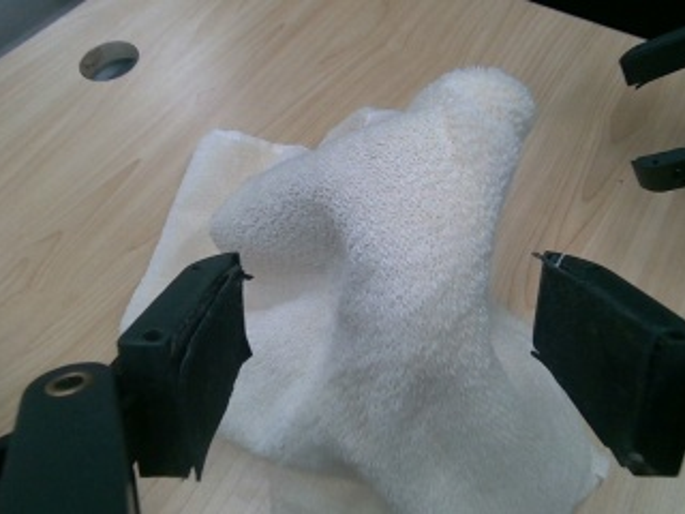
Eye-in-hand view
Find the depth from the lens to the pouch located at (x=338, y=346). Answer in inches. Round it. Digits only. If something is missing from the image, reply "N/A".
N/A
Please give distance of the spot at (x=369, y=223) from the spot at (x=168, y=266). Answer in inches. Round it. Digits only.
7
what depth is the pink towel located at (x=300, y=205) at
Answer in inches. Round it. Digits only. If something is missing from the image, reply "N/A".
N/A
